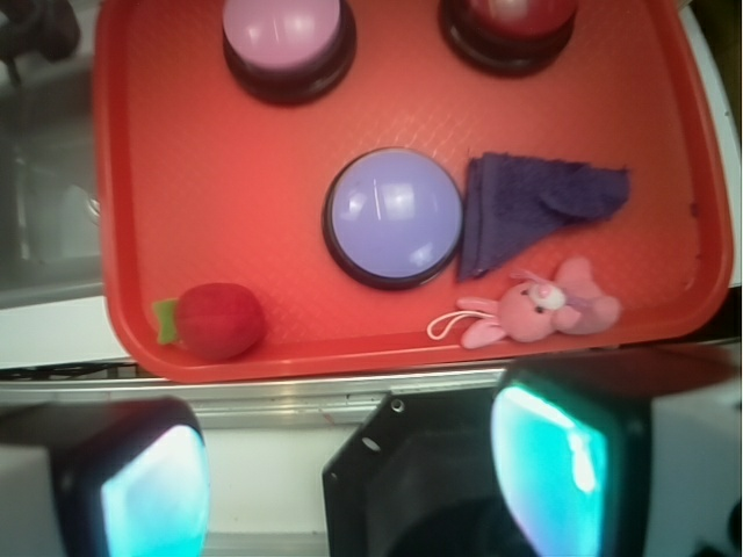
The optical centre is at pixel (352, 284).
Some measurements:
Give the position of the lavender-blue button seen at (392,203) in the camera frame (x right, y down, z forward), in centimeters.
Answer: 2.2, -4.4, 20.8
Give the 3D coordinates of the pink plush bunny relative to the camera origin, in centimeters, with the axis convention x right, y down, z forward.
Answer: 11.8, 1.1, 20.4
